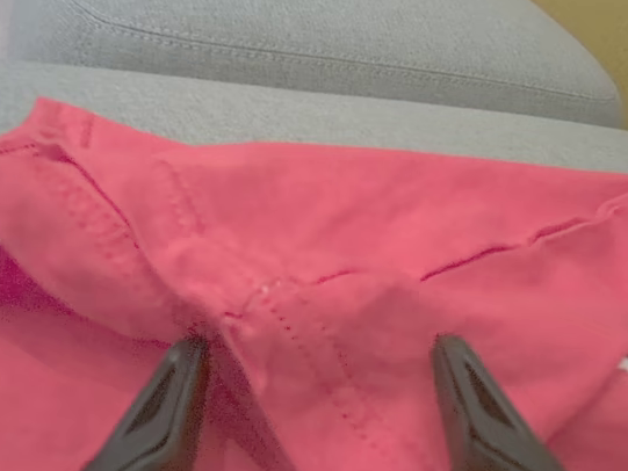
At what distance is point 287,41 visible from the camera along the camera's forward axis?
43.0 centimetres

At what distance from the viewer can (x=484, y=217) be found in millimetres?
165

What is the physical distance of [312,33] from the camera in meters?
0.443

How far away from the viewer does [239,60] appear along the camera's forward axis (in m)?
0.413

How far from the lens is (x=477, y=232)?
159 millimetres

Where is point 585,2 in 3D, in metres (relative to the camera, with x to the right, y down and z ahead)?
(0.310, -0.265, 0.675)

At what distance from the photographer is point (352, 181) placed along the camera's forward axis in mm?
162

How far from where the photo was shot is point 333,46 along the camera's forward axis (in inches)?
17.55

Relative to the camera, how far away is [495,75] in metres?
0.510

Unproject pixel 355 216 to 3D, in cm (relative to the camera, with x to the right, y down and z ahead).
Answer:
(1.1, -0.5, 15.4)

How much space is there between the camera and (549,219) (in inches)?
6.70
